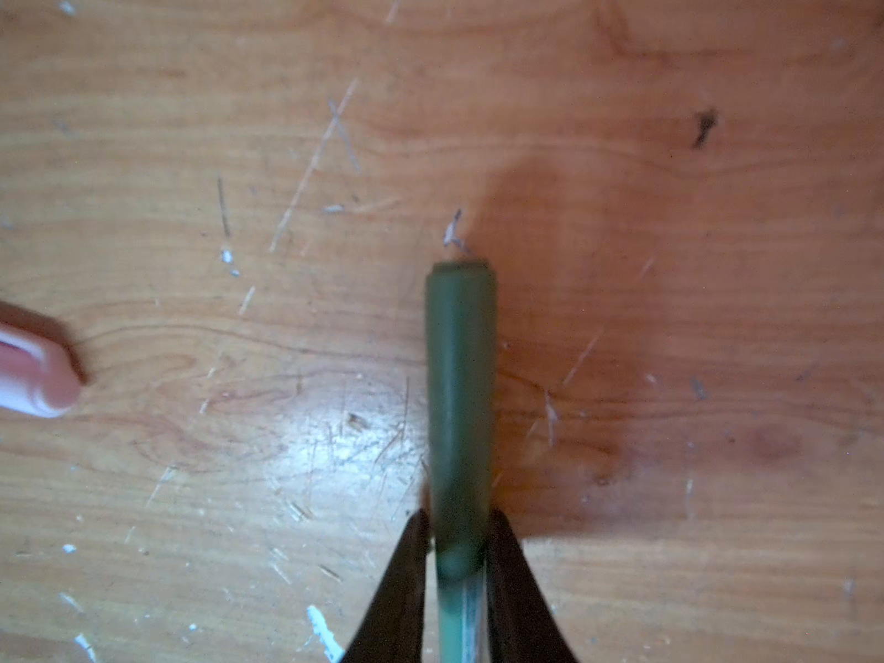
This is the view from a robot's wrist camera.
what sideways move puts the gripper in line with the pink pen at [24, 362]? Roughly is fine.
Left 10 centimeters
Find the depth of the pink pen at [24, 362]. Roughly is fine.
9 centimeters
The pink pen at [24, 362]: how far above or below the gripper axis, as the wrist camera sees it? Roughly is fine.
Up 4 centimeters
